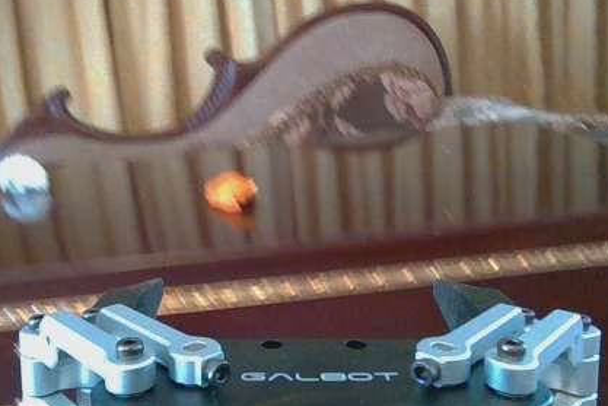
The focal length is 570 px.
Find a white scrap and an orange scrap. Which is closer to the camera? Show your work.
White scrap: pixel (22, 175), depth ≈ 70.1 cm
Orange scrap: pixel (234, 190), depth ≈ 52.7 cm
Compare the depths: 52.7 < 70.1
Answer: orange scrap
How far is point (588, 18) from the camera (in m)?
2.55
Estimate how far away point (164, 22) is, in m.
2.47
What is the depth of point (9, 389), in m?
0.44
